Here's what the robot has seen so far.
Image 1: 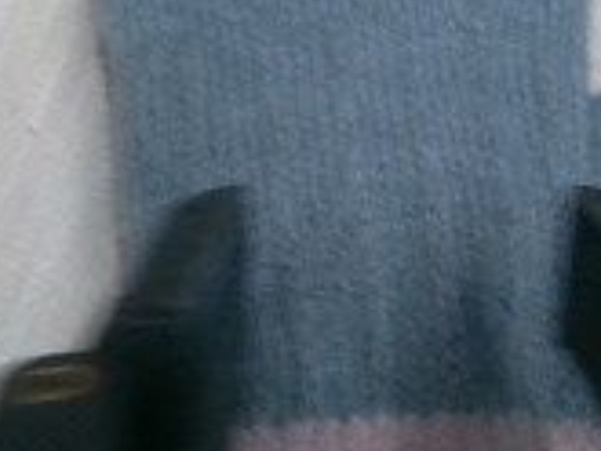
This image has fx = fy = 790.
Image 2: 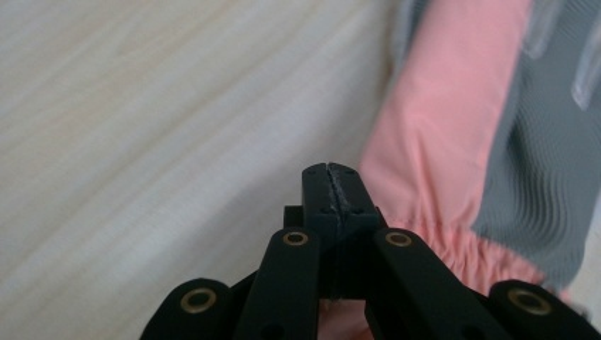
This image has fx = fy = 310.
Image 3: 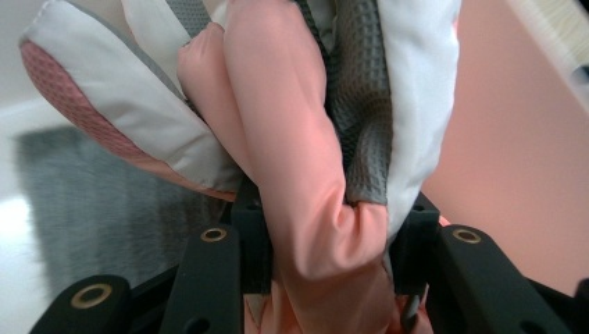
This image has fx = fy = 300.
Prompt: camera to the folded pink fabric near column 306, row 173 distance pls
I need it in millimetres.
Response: 68 mm.

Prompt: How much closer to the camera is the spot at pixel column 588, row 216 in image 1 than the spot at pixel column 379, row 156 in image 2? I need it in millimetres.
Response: 33 mm.

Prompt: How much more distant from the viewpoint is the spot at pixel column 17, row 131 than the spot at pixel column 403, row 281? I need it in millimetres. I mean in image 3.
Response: 68 mm.

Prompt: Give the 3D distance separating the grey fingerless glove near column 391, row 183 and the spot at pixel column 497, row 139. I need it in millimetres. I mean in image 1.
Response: 23 mm.

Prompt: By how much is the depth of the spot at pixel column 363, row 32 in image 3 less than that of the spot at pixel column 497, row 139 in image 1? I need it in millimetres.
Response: 75 mm.

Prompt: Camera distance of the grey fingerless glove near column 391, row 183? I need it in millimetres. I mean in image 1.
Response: 132 mm.

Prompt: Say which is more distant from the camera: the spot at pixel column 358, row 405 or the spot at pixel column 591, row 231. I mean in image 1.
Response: The spot at pixel column 358, row 405.

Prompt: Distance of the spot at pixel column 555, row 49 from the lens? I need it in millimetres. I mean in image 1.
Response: 155 mm.

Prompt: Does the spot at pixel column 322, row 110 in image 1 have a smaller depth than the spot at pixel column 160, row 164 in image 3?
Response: No.

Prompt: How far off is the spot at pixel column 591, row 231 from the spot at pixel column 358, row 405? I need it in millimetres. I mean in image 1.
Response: 49 mm.

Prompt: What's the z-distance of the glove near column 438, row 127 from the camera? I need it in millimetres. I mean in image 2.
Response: 127 mm.

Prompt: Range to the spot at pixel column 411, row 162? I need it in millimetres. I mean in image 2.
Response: 119 mm.

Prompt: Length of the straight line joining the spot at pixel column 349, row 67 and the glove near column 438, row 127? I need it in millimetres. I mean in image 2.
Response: 54 mm.

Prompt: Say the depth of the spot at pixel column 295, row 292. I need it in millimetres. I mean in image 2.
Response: 56 mm.

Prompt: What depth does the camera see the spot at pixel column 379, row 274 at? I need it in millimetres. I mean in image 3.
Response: 74 mm.

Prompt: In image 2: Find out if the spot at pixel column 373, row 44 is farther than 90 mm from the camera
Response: Yes.

